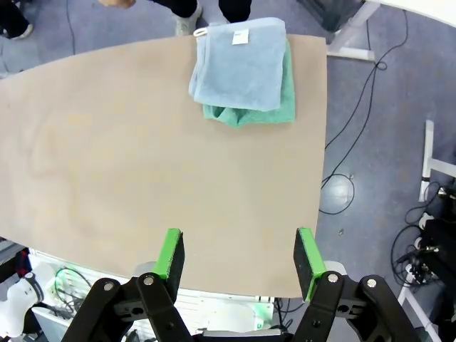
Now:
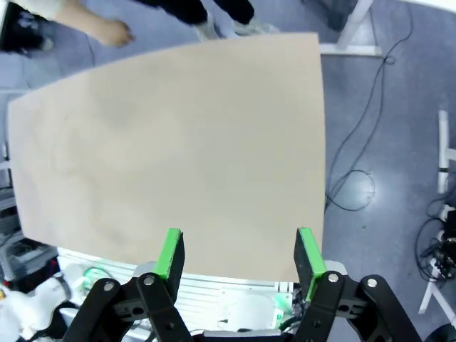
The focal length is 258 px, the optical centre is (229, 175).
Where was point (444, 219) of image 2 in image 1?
[422, 226]
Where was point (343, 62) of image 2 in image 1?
[335, 64]
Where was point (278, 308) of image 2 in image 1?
[258, 318]
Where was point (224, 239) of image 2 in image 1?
[208, 252]
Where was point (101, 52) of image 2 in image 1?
[82, 37]
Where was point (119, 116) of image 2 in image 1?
[97, 112]
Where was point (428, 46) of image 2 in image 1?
[421, 55]
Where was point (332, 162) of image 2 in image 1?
hidden
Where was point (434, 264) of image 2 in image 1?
[410, 270]
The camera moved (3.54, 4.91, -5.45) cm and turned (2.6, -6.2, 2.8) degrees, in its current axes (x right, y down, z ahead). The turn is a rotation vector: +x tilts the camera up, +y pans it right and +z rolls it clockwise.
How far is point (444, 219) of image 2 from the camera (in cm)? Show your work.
Same point in image 1: (422, 226)
Lens distortion: too large to triangulate
Depth ~ 119.5 cm
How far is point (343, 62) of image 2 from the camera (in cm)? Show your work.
Same point in image 1: (335, 64)
Lens distortion: too large to triangulate
Depth ~ 128.4 cm
